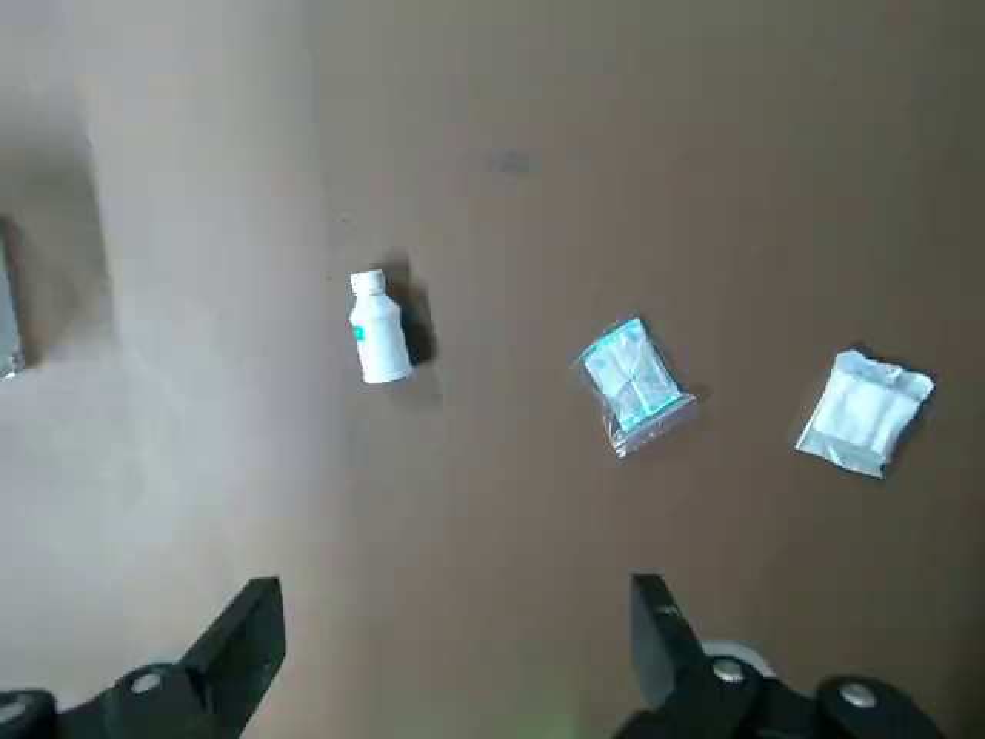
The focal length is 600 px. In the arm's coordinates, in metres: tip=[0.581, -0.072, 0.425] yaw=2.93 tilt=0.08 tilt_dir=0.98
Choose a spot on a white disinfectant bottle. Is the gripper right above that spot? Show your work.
White disinfectant bottle: pixel (374, 316)
Where the gripper would land: (500, 343)
Gap right in the picture ≈ -0.110 m
Gap up in the picture ≈ 0.032 m
Picture right, in the arm's axes = (cos(yaw), sin(yaw)) = (cos(2.93), sin(2.93)) = (-0.978, 0.210)
Picture up, in the arm's axes = (-sin(yaw), cos(yaw)) = (-0.210, -0.978)
Move = gap right × picture right + gap up × picture up = -0.110 × (-0.978, 0.210) + 0.032 × (-0.210, -0.978) = (0.101, -0.054) m
Target = tip + move = (0.581, -0.072) + (0.101, -0.054) = (0.682, -0.126) m
Distance to move = √(0.101² + (-0.054)²) = 0.115 m
Lined up (within 0.02 m)? 0.115 ≥ 0.02, so no
